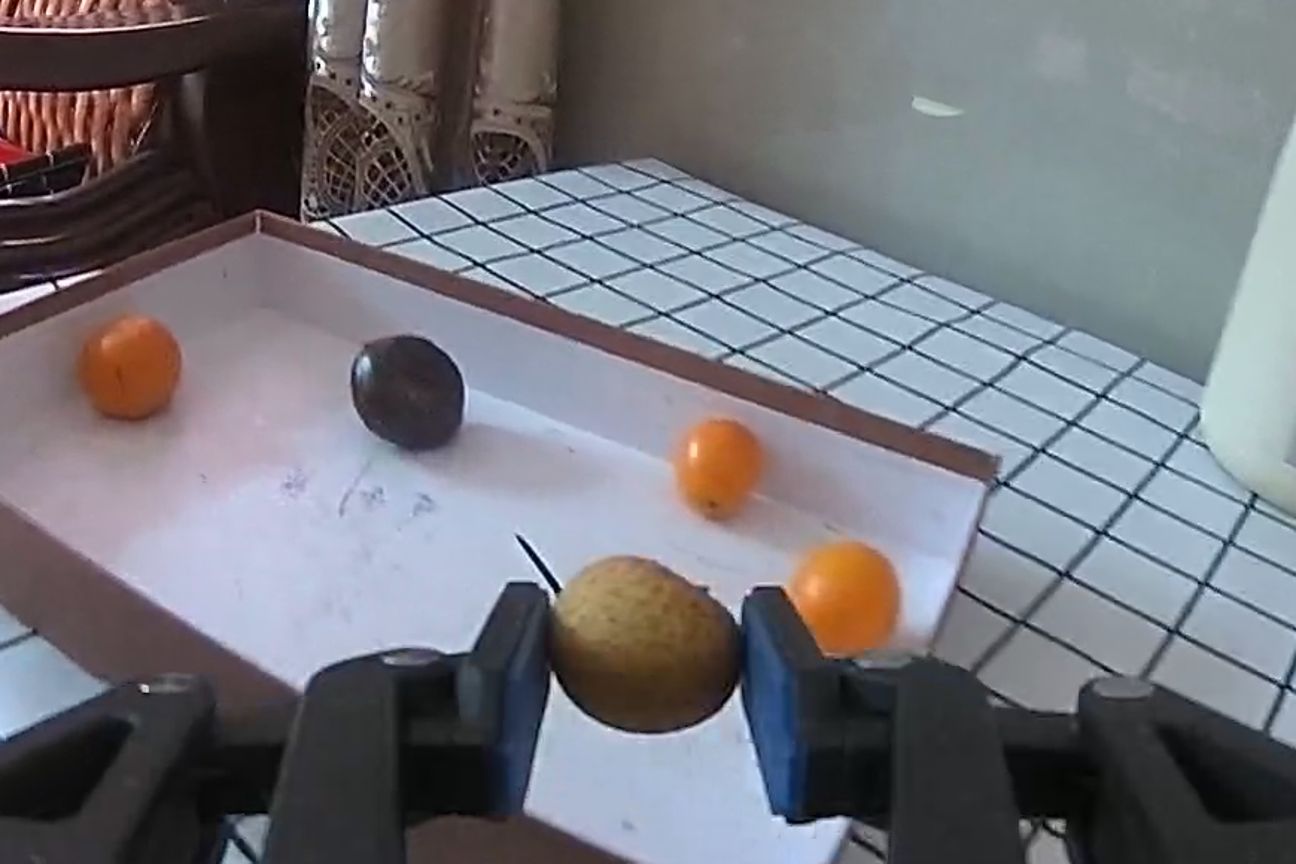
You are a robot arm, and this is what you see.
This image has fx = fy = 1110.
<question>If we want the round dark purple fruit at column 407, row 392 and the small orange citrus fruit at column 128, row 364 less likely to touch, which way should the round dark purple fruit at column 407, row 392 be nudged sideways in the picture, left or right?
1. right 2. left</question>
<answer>1. right</answer>
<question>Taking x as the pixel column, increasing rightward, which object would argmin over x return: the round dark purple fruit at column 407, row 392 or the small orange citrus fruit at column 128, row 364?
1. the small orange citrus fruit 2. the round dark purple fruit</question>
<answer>1. the small orange citrus fruit</answer>
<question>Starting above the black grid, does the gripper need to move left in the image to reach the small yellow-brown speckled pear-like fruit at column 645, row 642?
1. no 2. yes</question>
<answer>2. yes</answer>
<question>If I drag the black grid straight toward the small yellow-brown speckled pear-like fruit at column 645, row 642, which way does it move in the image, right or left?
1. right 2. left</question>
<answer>2. left</answer>
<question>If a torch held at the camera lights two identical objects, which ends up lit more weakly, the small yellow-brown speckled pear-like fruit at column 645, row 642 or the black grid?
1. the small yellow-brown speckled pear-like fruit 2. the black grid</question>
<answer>2. the black grid</answer>
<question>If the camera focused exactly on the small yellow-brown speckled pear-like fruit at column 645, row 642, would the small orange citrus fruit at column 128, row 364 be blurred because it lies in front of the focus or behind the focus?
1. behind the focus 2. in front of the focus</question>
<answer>1. behind the focus</answer>
